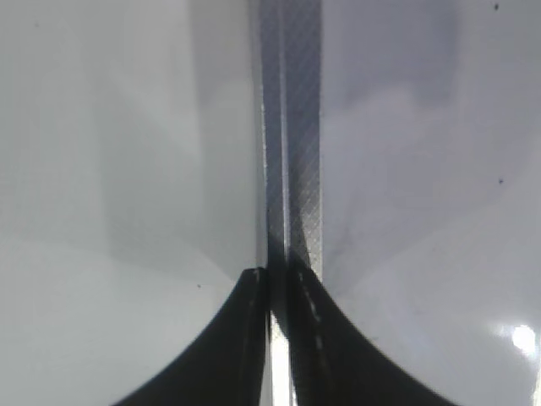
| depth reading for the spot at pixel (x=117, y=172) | 12 centimeters |
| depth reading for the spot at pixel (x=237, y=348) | 8 centimeters |
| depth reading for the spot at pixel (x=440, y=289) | 12 centimeters |
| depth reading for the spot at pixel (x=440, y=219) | 12 centimeters |
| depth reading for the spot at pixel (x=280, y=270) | 12 centimeters |
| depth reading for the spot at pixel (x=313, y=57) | 10 centimeters |
